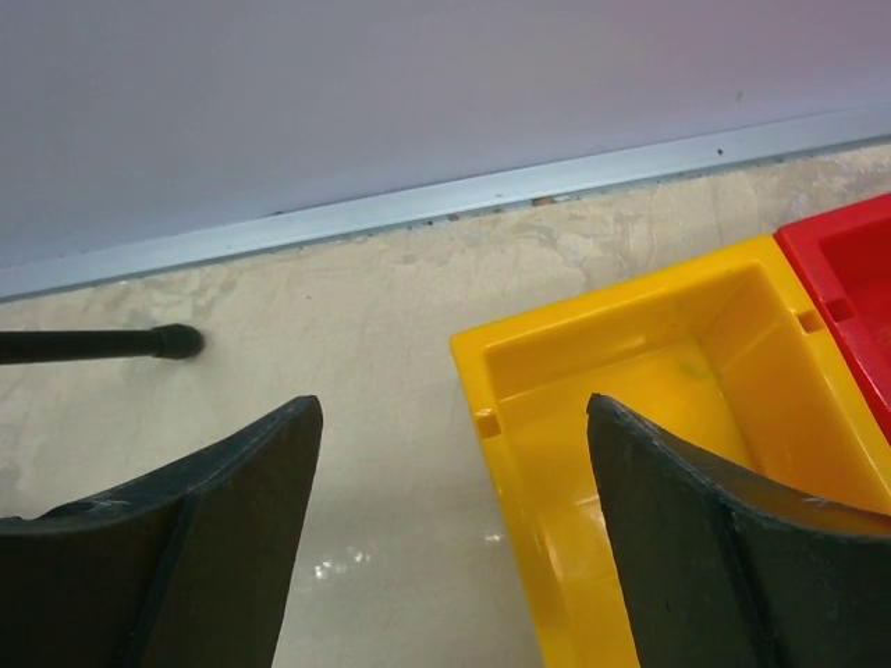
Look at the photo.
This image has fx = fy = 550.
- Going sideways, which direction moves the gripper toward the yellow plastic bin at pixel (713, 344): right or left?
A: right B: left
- A
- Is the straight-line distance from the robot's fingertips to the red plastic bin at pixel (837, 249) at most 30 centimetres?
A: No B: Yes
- B
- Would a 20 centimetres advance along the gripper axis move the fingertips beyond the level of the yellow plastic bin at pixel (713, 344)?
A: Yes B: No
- A
